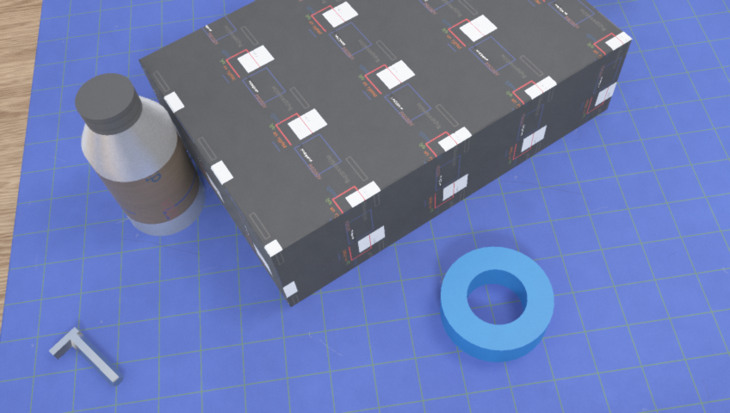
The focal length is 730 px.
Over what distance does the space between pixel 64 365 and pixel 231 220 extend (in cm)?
12.3

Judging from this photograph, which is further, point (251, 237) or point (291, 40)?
point (291, 40)

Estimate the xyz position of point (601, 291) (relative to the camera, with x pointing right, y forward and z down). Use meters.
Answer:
(0.132, 0.405, 0.047)

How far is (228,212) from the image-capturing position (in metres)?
0.445

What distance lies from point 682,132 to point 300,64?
24.1 centimetres

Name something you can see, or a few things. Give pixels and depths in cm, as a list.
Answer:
- box (374, 114): 39.6 cm
- hex key (89, 355): 39.9 cm
- bottle (139, 156): 37.9 cm

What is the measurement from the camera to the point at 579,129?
1.514ft

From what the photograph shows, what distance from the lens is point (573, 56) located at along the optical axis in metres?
0.407

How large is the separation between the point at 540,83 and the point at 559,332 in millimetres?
136

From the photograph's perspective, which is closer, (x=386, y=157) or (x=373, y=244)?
(x=386, y=157)

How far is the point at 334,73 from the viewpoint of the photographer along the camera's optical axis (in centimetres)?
41.2

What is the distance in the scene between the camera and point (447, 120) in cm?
39.0

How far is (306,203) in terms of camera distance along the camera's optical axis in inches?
14.57

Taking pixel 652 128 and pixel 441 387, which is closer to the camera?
pixel 441 387

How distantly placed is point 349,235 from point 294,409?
0.315 feet

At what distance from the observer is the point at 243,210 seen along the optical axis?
0.370 meters

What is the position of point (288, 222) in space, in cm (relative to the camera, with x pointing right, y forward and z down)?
(-3.8, 36.5, 0.8)

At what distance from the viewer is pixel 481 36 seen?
41.9 centimetres
